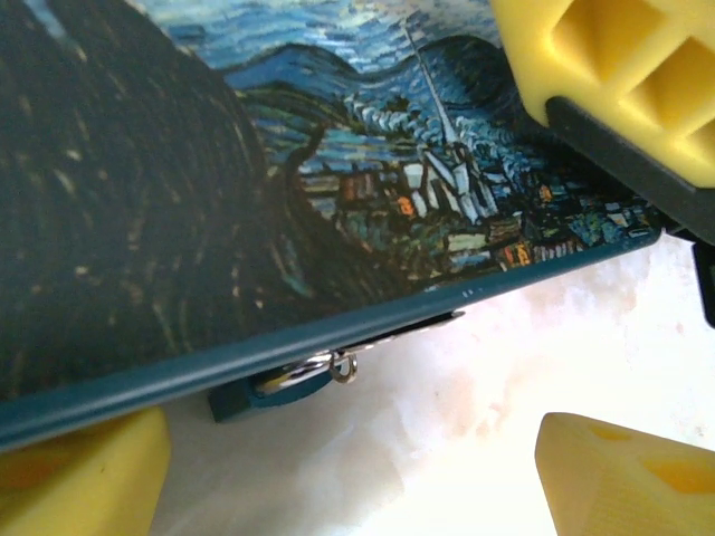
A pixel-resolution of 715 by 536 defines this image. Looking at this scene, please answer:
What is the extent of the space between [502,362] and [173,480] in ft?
0.399

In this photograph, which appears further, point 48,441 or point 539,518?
point 539,518

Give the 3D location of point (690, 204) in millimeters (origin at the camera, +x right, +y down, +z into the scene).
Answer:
(51, -10, 66)

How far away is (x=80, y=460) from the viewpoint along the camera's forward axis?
2.66 inches

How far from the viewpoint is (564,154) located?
3.78 inches

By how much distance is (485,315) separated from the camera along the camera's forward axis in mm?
173

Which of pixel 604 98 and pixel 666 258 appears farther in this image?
pixel 666 258

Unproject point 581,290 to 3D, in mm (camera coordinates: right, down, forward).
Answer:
(114, 9, 215)

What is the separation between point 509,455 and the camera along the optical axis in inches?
6.16

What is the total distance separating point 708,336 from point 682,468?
0.271 metres

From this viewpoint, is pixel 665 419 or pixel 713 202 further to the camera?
pixel 665 419

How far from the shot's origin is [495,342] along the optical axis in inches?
6.73

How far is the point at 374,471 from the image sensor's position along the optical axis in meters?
0.127

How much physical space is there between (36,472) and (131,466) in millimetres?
16

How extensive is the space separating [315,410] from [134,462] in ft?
0.173

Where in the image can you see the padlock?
(264, 391)

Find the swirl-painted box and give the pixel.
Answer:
[168,201]

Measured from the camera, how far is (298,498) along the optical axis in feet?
0.372

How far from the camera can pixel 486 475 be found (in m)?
0.148
